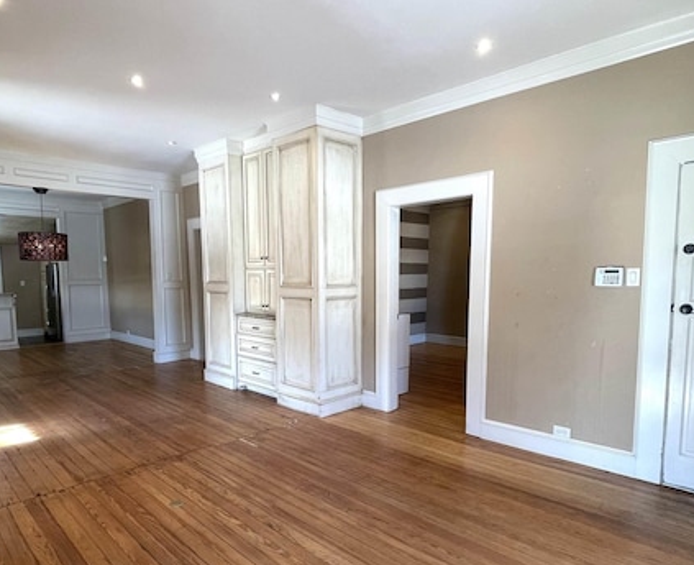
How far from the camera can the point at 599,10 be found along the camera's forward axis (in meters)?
2.65

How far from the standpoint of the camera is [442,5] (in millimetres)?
2644

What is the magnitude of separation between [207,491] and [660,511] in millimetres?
2763

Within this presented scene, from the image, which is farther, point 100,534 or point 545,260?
point 545,260

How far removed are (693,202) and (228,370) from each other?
493 cm

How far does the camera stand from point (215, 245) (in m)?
5.81

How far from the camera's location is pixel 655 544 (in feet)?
6.91

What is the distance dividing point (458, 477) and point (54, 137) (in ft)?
18.3

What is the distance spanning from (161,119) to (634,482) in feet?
16.9

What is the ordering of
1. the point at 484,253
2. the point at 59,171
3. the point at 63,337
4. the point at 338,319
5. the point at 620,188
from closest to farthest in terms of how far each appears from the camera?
the point at 620,188 → the point at 484,253 → the point at 338,319 → the point at 59,171 → the point at 63,337

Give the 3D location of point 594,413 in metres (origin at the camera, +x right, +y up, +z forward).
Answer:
(1.76, -0.93, 3.00)

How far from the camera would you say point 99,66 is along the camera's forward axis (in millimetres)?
3536

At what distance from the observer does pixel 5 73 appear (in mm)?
3677

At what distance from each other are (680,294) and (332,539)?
256cm

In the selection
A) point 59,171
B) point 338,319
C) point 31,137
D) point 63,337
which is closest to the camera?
point 338,319

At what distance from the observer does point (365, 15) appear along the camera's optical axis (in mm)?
2770

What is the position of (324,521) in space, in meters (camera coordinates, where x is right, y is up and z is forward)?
(-0.12, -1.36, 2.45)

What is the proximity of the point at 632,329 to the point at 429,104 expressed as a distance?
248 cm

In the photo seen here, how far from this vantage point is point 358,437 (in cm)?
373

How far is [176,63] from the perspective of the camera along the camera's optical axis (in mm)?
3469

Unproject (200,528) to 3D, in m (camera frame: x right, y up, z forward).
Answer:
(-0.80, -1.37, 2.42)

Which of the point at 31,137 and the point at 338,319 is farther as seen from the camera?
the point at 31,137

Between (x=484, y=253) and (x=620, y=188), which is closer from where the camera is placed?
(x=620, y=188)
